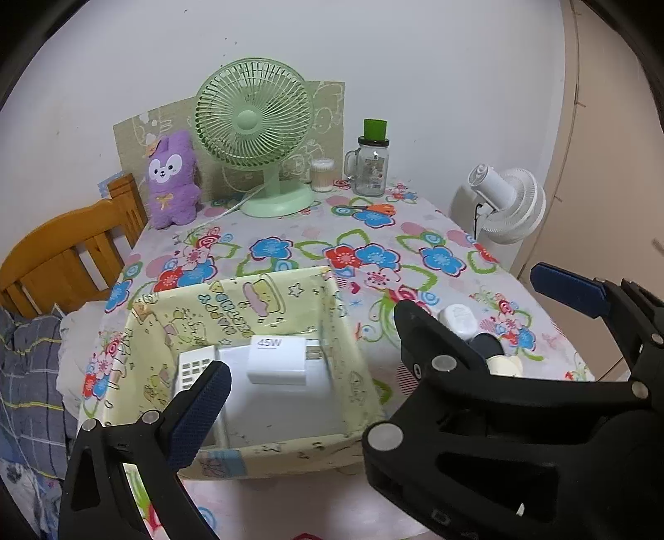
Operator: Please tell me the depth of point [470, 177] as seen from the camera. I need it in m. Roughly is fine.
Robot: 0.68 metres from the camera.
Operator: how far between point [170, 100] and point [470, 177]
I need it in m. Roughly is fine.
Robot: Somewhere around 0.88 metres.
Operator: If I'm looking through this camera, how far away is point [290, 210]? I need it in m. Roughly is fine.
Robot: About 0.51 metres.
